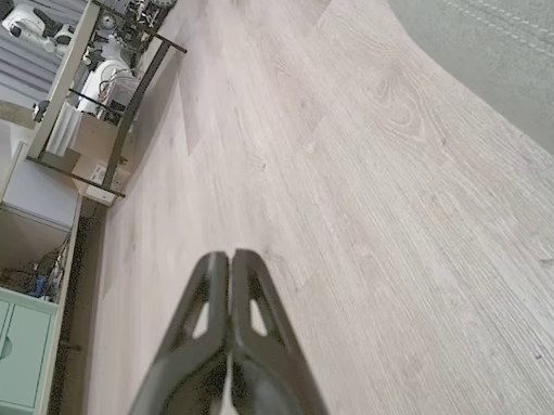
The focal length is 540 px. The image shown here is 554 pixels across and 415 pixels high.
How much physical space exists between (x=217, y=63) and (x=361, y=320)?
1.340 m

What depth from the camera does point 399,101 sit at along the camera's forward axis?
92.4 centimetres

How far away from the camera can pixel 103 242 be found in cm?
245.3

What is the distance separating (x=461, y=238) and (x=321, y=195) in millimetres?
351

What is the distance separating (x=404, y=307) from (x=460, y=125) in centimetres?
26.3

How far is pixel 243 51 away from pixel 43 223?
1.196 m

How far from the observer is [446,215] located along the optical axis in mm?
747

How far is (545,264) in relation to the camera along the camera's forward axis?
0.601 metres

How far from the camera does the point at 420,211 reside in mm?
789

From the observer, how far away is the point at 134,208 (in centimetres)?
219.7

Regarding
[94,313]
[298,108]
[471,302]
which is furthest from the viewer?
[94,313]

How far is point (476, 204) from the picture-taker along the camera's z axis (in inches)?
27.80

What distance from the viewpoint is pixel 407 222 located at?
0.801m

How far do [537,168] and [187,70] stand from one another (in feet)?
6.018

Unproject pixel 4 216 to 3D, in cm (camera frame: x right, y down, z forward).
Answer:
(-115.3, 4.1, 221.7)

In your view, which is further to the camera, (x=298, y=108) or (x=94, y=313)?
(x=94, y=313)

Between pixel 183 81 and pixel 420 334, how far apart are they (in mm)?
1795

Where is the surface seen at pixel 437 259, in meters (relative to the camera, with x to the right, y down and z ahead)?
(0.206, 0.067, 0.729)

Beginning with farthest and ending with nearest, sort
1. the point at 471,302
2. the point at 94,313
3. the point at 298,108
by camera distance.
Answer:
the point at 94,313, the point at 298,108, the point at 471,302

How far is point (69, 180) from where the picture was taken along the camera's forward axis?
2530 millimetres

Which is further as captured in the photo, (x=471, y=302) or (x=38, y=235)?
(x=38, y=235)

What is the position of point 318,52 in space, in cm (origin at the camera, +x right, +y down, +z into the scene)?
(9.5, -35.8, 125.6)
